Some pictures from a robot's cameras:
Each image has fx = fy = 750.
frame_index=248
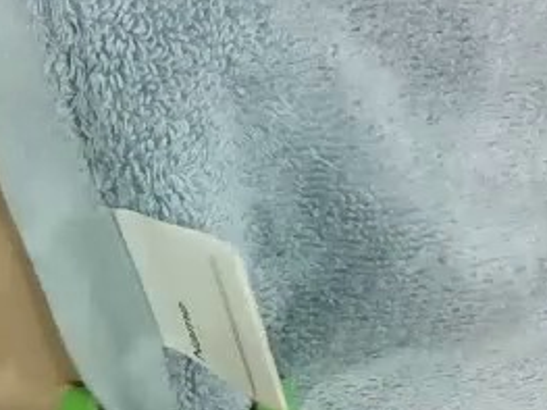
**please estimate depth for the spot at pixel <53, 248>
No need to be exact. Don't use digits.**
one hundred thirty-six millimetres

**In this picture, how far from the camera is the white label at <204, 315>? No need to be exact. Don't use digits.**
one hundred thirty-nine millimetres

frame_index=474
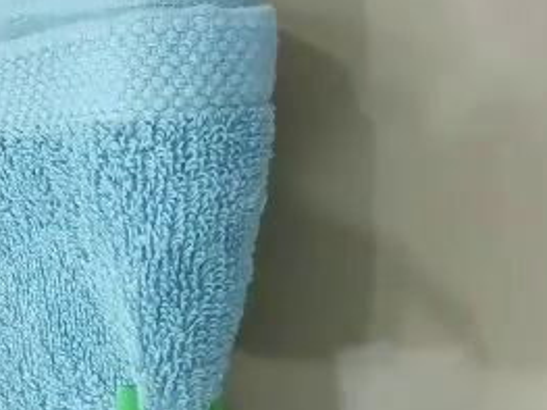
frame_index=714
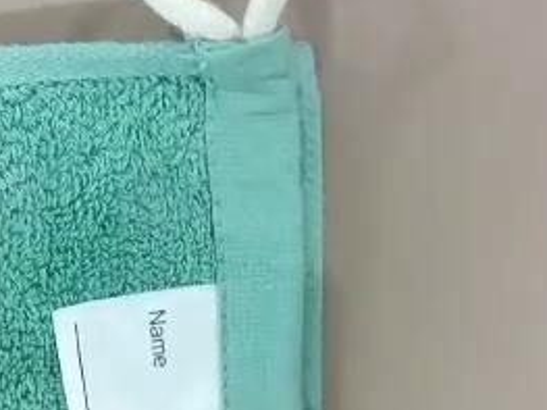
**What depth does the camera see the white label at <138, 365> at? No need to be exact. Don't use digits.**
one hundred forty-five millimetres

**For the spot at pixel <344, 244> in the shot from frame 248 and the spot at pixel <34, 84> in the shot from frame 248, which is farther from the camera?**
the spot at pixel <344, 244> in the shot from frame 248

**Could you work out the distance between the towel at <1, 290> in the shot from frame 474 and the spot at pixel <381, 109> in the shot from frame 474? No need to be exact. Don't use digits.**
one hundred millimetres

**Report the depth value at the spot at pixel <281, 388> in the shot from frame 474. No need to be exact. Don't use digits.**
one hundred ninety-four millimetres

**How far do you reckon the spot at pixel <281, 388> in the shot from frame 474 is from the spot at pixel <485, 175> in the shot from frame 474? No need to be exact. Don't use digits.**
seventy-five millimetres

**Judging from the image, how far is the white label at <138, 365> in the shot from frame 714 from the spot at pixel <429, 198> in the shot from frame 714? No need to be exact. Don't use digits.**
sixty-seven millimetres

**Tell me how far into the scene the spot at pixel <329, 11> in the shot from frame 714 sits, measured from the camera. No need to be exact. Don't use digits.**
one hundred forty-one millimetres

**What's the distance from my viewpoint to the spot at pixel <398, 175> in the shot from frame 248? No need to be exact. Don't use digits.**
one hundred forty-nine millimetres

